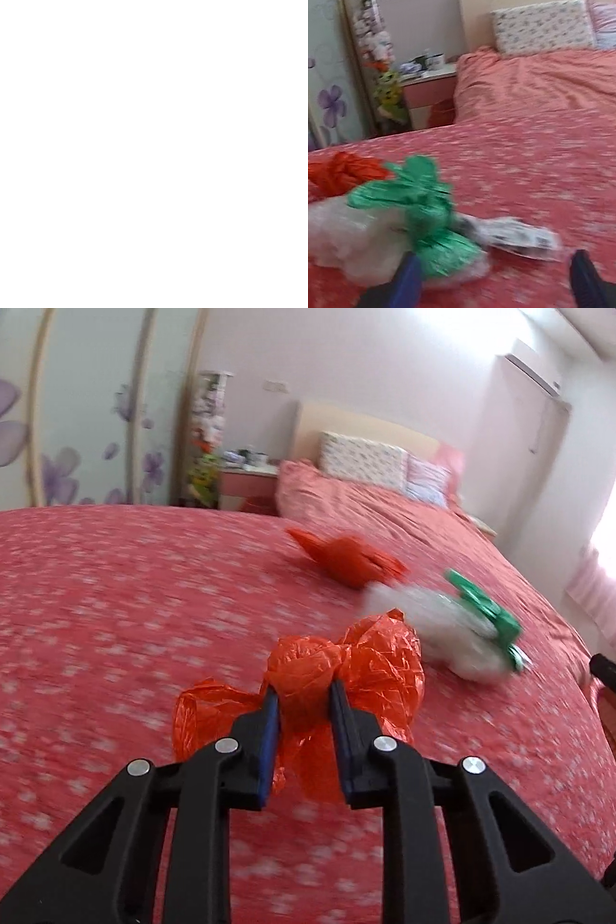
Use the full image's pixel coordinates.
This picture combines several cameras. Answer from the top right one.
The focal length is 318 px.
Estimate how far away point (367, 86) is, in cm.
226.6
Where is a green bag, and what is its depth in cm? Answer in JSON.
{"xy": [427, 205], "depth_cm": 22.4}
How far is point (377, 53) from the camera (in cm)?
202.7
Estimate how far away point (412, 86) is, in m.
2.002
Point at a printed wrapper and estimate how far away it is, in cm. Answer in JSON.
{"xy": [519, 239], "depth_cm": 24.7}
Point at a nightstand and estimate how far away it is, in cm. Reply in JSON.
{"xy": [430, 90], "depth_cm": 201.7}
